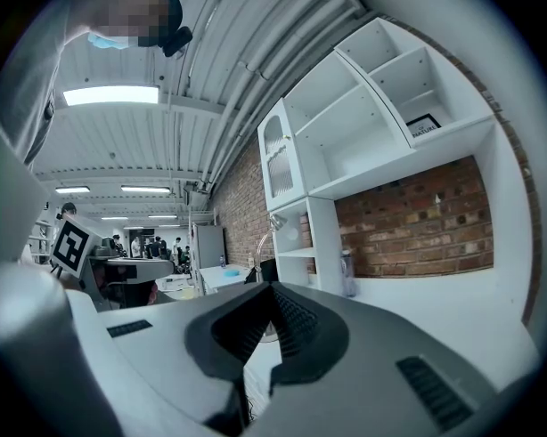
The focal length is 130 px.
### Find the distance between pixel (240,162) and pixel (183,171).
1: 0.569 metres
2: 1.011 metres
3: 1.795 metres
3

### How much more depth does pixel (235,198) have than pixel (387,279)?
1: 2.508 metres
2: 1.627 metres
2

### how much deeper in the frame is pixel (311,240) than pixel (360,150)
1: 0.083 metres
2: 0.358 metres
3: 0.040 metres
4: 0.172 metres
2

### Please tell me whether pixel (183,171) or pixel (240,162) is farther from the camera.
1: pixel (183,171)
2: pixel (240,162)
1

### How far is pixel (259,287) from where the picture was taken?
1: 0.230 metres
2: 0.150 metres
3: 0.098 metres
3

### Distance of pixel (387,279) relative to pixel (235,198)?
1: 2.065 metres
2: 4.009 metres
1

